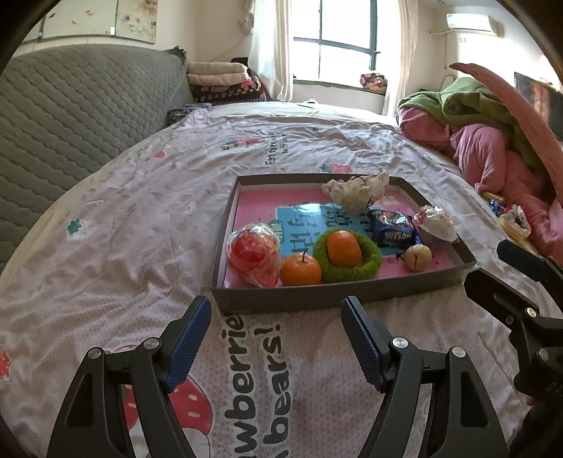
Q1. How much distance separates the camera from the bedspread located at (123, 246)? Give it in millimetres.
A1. 247

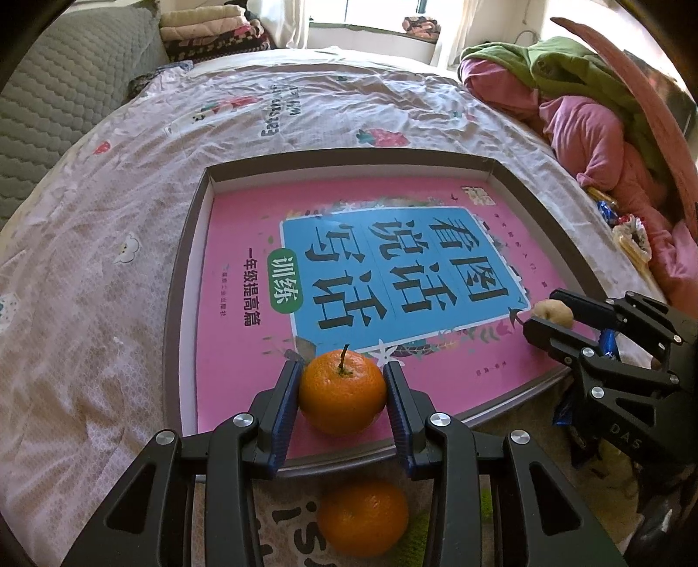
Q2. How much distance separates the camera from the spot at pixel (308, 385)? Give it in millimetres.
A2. 105

